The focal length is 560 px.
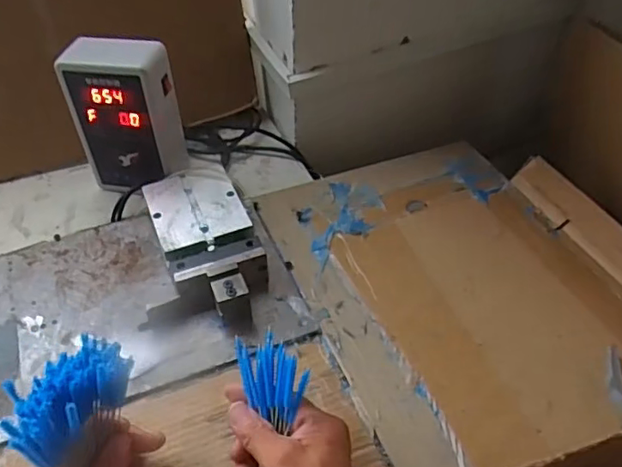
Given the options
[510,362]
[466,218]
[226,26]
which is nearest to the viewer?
[510,362]

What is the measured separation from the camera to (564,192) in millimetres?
640

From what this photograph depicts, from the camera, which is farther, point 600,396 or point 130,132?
point 130,132

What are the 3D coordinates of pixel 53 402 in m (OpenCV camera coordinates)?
(-0.171, 0.112, 0.356)

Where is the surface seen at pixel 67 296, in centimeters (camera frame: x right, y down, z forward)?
(-25.5, 6.6, 56.5)

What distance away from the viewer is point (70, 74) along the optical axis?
57.4 cm

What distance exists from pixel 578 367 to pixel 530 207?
22.1 centimetres

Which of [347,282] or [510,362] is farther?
[347,282]

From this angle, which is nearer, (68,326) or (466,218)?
(68,326)

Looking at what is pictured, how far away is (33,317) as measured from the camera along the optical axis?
545 mm

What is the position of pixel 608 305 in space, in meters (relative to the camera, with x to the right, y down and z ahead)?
(0.293, 0.071, 0.585)

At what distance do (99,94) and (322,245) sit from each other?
294 mm

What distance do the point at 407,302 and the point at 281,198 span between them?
201 mm

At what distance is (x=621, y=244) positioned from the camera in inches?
23.29

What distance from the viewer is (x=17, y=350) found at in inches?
20.32

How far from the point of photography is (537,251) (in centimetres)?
62.3

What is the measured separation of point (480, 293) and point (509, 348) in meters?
0.065

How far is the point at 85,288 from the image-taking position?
1.879ft

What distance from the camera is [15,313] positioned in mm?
548

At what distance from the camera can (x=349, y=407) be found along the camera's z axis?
1.602 feet

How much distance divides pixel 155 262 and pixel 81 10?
1.100 feet

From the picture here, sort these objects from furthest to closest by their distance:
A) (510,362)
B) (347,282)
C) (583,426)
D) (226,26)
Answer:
1. (226,26)
2. (347,282)
3. (510,362)
4. (583,426)

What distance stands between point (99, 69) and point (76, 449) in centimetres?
37.6
